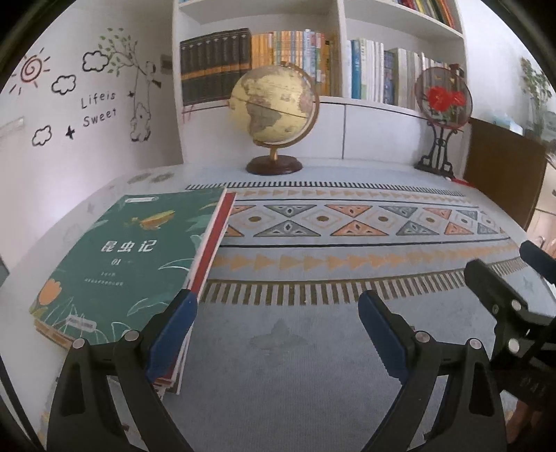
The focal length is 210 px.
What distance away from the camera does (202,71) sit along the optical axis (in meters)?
0.48

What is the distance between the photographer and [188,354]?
14.6cm

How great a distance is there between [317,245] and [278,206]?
115mm

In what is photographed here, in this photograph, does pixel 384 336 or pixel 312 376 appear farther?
pixel 312 376

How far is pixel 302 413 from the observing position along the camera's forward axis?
0.11 m

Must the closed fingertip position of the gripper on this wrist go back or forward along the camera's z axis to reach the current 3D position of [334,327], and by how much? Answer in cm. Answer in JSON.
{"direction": "forward", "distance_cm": 3.7}

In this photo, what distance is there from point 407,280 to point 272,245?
6.63 inches

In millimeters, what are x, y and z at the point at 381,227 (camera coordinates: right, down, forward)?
(157, -7, 292)

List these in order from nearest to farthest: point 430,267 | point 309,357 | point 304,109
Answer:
point 309,357 < point 430,267 < point 304,109

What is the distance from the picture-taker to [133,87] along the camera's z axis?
138.5cm

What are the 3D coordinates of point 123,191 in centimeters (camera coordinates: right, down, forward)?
(-42.3, -11.1, 47.7)

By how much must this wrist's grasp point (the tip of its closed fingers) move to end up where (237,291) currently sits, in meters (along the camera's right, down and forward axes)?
(-0.038, 0.025, 0.075)

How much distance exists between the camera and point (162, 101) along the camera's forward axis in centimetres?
192.5

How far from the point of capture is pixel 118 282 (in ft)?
0.43

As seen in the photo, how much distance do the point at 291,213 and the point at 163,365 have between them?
0.944 ft

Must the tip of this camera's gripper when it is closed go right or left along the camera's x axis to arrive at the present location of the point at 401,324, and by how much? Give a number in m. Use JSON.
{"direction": "right", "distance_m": 0.052}

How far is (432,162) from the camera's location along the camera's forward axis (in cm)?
54.2

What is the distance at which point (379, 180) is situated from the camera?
453 mm

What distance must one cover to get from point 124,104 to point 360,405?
7.622 feet

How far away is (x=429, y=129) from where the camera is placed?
1.698ft

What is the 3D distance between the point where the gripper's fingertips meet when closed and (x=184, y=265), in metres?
0.07

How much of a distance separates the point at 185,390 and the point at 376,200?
39.9cm

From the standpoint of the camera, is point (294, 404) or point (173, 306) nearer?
point (173, 306)

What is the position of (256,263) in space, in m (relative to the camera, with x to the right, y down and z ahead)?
(-0.021, 0.036, 0.239)

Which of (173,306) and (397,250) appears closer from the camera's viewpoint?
(173,306)

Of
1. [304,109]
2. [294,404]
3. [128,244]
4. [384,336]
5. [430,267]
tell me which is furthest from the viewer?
[304,109]

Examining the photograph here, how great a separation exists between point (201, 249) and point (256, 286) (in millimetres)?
75
